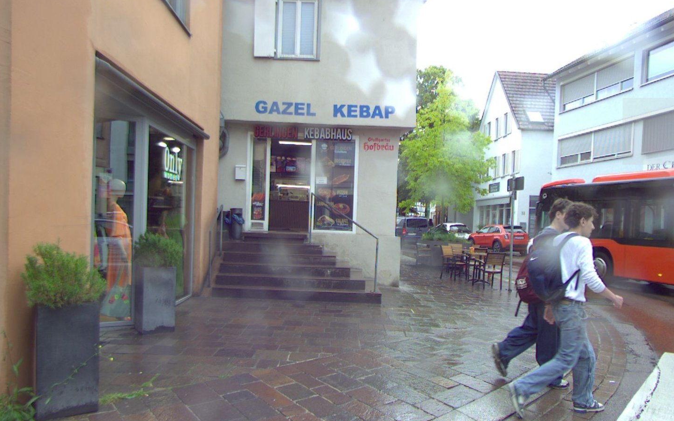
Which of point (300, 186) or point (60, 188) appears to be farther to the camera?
point (300, 186)

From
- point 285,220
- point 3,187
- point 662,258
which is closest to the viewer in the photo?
point 3,187

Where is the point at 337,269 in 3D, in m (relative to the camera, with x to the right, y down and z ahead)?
(0.00, 1.08, 8.68)

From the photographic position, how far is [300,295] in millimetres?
8141

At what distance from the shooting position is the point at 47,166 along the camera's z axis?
3724 millimetres

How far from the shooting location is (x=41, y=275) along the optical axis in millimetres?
3251

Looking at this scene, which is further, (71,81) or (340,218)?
(340,218)

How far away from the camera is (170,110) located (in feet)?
21.6

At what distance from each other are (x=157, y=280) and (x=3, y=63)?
2995 mm

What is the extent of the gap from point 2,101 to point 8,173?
0.48 meters

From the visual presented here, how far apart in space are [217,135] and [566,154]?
2064 cm

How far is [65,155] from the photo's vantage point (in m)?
3.98

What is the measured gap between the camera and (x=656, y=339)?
37.2 ft

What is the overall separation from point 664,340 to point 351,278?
27.3 ft

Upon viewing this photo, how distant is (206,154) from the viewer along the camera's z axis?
8505mm

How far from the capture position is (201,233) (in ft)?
27.1

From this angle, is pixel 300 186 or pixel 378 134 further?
pixel 300 186

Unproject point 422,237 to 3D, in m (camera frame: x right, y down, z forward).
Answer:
(3.09, 0.96, 16.73)

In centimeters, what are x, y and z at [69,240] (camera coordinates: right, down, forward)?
(-238, 26, 406)

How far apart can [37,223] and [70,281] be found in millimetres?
660

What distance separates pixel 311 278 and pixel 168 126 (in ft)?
11.5

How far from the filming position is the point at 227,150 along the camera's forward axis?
1042 centimetres

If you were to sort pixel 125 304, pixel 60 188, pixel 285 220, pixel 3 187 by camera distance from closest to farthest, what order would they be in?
pixel 3 187 < pixel 60 188 < pixel 125 304 < pixel 285 220
